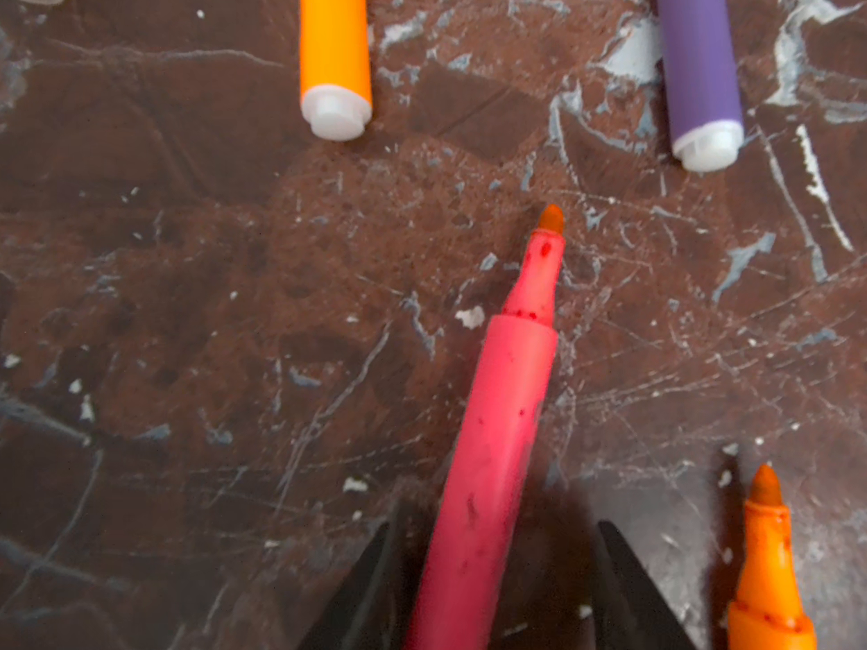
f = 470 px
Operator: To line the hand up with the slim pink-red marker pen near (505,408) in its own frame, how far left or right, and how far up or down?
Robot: In the tool frame, pointing the fingers straight at the slim pink-red marker pen near (505,408) calls for a shift of 2 mm to the right and 29 mm up.
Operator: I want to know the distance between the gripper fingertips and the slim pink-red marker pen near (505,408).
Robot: The fingertips are 30 mm from the slim pink-red marker pen near (505,408).
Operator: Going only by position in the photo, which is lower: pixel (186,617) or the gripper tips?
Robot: In the photo, pixel (186,617) appears lower than the gripper tips.
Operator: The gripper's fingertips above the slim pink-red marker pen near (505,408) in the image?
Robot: No.
